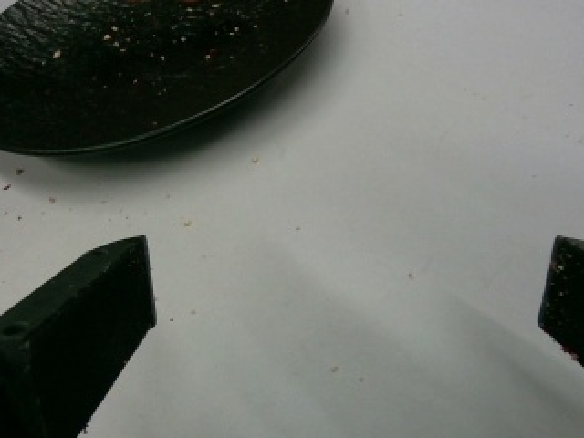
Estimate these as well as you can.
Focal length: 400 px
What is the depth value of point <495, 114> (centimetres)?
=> 16.2
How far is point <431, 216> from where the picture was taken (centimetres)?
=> 13.9
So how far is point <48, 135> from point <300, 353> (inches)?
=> 5.7
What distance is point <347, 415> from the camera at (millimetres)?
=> 108
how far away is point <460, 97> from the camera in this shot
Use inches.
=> 6.8
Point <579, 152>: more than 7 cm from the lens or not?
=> Yes.
